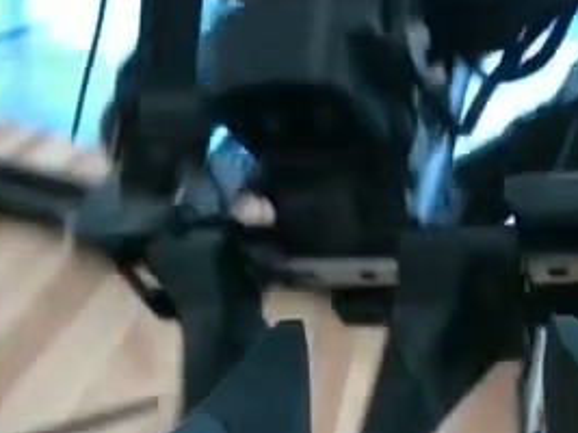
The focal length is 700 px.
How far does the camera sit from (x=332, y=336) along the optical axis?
599mm

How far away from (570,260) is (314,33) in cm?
9.5

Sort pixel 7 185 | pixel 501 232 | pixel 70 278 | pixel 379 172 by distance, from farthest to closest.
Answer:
pixel 7 185 → pixel 70 278 → pixel 379 172 → pixel 501 232

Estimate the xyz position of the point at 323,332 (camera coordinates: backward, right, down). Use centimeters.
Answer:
(-60.1, 3.1, 10.0)

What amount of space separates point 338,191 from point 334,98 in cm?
4.1

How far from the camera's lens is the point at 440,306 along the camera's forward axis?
194 millimetres

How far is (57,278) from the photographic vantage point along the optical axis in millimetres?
618

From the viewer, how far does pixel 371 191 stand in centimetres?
22.6

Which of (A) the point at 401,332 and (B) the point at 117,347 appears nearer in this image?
(A) the point at 401,332

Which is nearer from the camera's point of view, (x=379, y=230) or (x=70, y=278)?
(x=379, y=230)

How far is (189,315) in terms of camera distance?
0.24 m

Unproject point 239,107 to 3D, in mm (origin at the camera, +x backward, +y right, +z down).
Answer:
(-209, -14, -32)

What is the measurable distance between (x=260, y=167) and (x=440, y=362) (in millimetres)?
87

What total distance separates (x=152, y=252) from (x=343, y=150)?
77 mm

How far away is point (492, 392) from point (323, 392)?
0.14 m

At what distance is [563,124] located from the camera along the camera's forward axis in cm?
51.4

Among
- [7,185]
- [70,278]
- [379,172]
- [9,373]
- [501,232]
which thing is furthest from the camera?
[7,185]

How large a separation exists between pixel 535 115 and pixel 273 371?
1.588 feet

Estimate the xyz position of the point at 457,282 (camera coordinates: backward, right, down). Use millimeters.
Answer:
(-192, 47, 18)

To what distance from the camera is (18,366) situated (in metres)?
0.52

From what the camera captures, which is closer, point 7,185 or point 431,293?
point 431,293

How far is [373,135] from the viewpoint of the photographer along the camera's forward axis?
0.690 ft

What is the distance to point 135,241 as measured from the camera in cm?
25.3
